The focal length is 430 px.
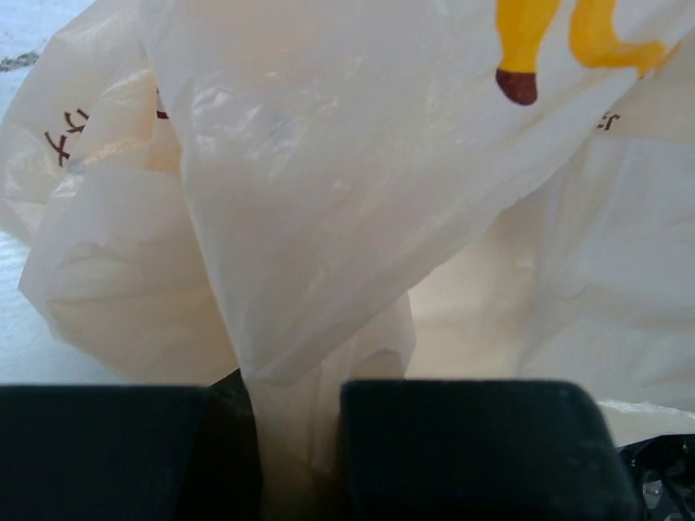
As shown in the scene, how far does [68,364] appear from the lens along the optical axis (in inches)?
6.35

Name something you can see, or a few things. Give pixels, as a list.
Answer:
- plastic bag [326,195]
- printed yellow banana [521,41]

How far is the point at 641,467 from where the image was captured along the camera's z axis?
1.153 ft

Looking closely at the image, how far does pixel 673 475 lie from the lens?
0.356 m

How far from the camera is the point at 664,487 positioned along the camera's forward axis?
35.4cm

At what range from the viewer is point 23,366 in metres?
0.152

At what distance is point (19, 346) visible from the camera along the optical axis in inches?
5.98

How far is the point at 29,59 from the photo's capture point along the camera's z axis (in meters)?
0.162

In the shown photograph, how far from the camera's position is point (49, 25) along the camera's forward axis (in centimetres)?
16.7
